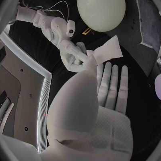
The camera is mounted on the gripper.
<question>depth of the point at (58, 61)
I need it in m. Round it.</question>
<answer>1.31 m</answer>
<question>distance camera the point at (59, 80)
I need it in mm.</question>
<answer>1144 mm</answer>
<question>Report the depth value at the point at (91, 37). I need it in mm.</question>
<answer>816 mm</answer>
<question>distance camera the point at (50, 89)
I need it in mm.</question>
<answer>1279 mm</answer>
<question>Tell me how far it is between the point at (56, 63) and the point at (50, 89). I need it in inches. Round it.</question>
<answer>22 in</answer>
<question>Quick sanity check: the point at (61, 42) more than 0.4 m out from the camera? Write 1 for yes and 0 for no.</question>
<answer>0</answer>
